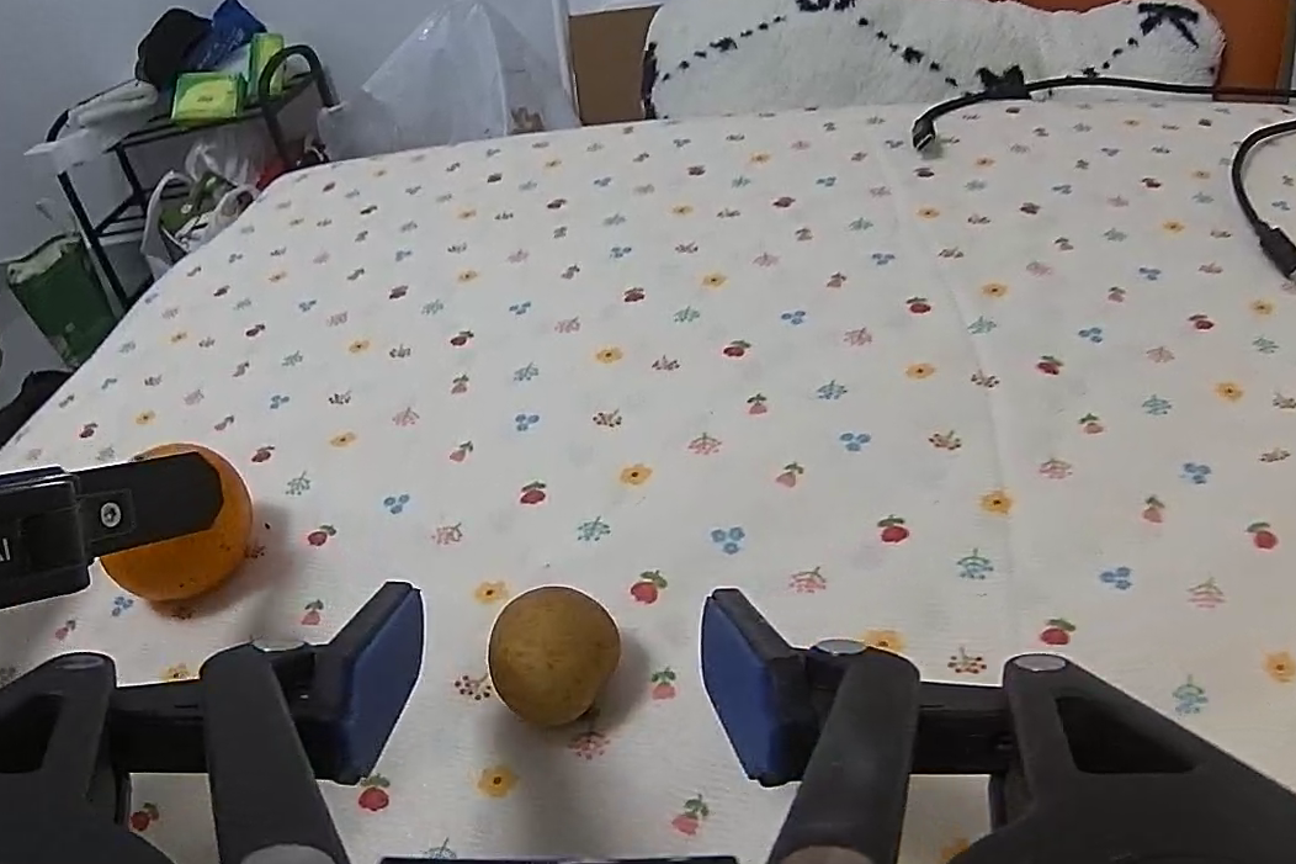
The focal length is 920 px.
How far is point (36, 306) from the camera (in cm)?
178.9
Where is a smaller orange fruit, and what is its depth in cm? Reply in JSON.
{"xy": [180, 568], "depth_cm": 21.1}
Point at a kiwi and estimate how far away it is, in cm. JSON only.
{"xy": [557, 646], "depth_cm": 16.9}
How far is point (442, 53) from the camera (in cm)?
141.2
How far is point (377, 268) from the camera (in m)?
0.345
